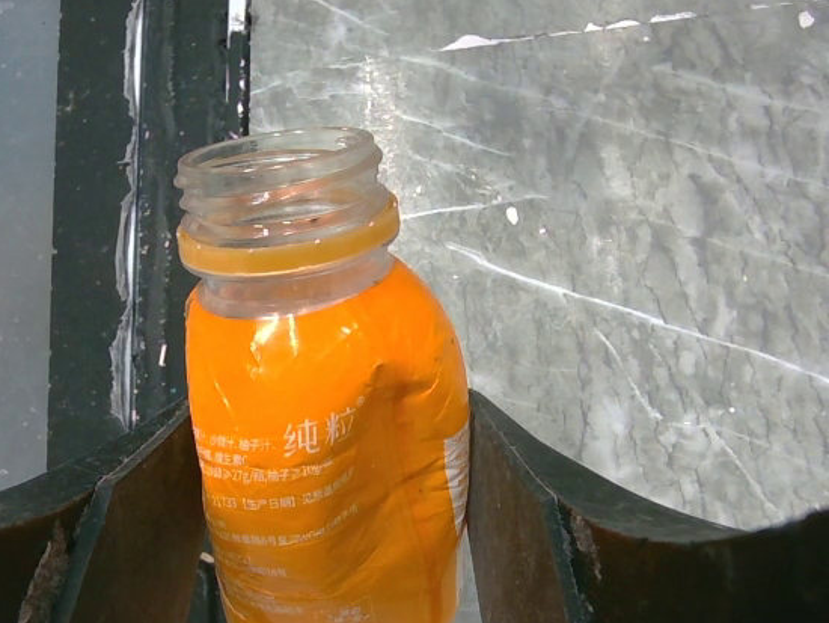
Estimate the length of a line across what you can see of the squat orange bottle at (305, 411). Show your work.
True span ≈ 5.2 cm
Edge pixels: (192, 426), (467, 392)
Span in the image = √((467 - 192)² + (426 - 392)²) = 277 px
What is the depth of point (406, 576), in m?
0.118
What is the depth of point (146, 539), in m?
0.101
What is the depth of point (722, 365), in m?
0.246
